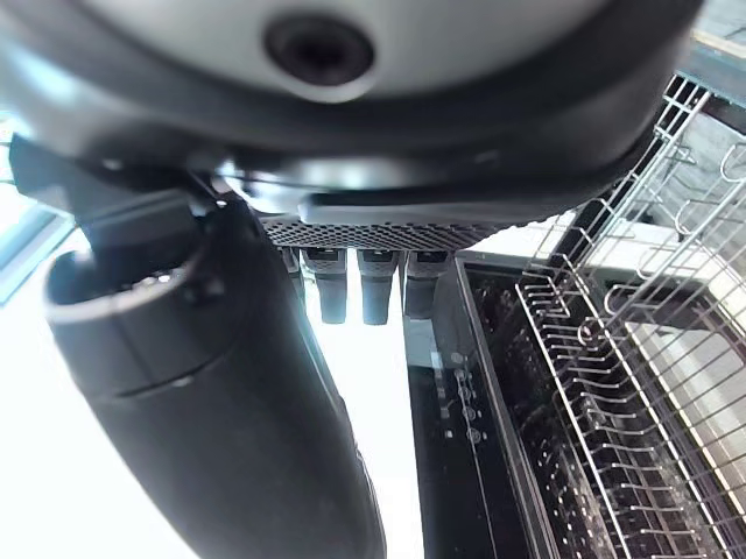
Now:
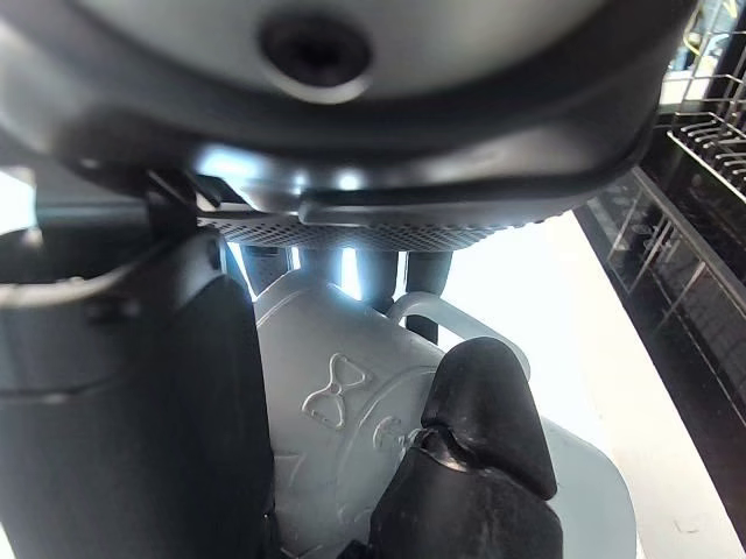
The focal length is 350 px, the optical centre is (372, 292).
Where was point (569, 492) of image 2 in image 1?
out of view
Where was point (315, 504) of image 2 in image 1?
out of view
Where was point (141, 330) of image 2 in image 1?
on the gripper
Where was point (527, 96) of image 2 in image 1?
on the gripper
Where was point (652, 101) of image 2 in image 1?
on the gripper
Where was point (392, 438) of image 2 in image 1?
out of view
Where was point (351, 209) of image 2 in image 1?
on the gripper
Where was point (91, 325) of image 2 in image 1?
on the gripper
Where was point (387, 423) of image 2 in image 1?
out of view
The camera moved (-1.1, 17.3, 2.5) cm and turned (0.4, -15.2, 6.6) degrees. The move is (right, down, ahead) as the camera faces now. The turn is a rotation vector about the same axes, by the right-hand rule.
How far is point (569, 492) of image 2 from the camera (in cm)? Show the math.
Match in image 1: out of view, so can't triangulate
Estimated depth ≈ 11.3 cm
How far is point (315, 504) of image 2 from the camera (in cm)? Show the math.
Match in image 1: out of view, so can't triangulate
Estimated depth ≈ 8.1 cm
